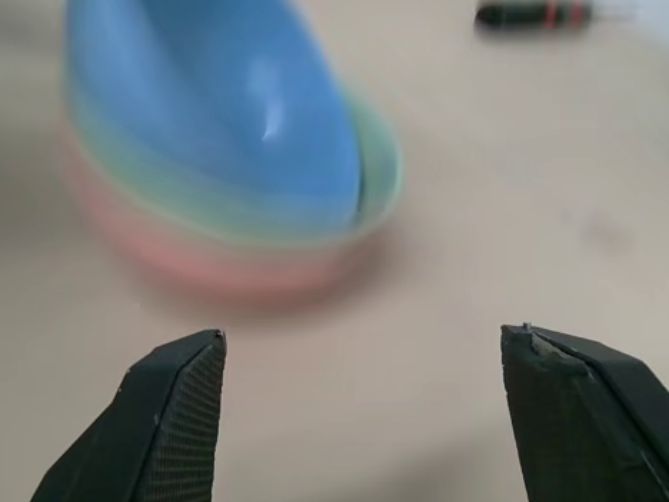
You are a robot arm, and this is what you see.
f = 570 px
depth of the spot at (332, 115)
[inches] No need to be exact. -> 10 inches
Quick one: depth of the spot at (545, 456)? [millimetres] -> 80 millimetres
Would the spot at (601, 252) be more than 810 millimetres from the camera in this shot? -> no
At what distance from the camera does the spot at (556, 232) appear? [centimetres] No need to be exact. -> 34 centimetres
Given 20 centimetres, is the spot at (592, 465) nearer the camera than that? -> yes
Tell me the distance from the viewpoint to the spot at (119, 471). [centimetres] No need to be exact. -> 6 centimetres
